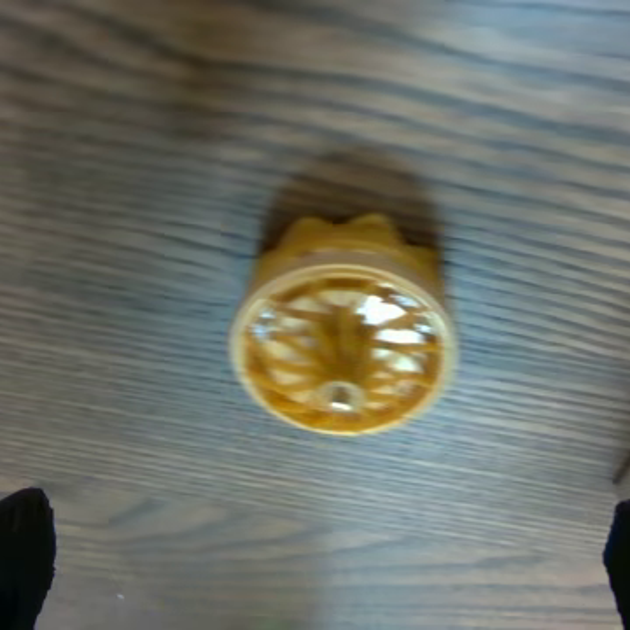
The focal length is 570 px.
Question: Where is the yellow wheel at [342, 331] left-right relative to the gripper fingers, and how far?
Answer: right 0.1 inches

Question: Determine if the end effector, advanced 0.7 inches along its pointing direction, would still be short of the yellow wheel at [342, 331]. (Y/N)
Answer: Y

